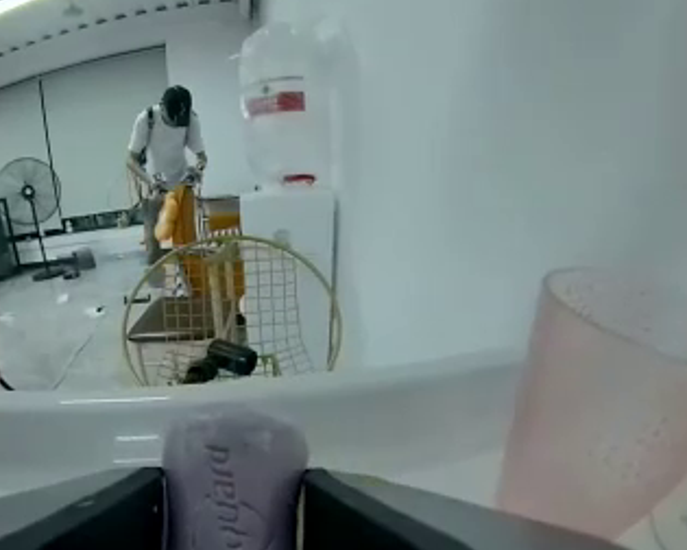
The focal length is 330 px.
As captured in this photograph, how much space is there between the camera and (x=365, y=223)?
0.834 m

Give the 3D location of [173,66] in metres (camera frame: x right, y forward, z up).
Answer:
(-1.891, 3.358, 2.652)

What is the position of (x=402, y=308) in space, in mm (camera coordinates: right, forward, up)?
(114, 651, -63)

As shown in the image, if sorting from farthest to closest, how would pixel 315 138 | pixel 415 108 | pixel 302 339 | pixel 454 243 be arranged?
pixel 302 339
pixel 315 138
pixel 415 108
pixel 454 243

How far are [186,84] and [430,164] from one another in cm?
416.5

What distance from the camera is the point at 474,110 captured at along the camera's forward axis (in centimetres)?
40.5

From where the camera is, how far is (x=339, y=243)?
106.2 centimetres

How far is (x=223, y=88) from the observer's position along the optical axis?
3599 mm

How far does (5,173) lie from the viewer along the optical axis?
2532 millimetres

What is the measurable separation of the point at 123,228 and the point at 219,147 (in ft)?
5.643

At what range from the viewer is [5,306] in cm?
212.7

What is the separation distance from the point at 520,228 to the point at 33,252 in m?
5.158

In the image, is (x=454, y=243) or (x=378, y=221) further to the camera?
(x=378, y=221)

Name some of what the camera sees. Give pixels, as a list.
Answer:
- pink cup [618, 398]

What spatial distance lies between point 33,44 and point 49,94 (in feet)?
2.523

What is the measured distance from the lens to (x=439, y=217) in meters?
0.516

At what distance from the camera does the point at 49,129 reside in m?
3.105

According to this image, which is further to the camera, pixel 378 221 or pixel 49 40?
pixel 49 40
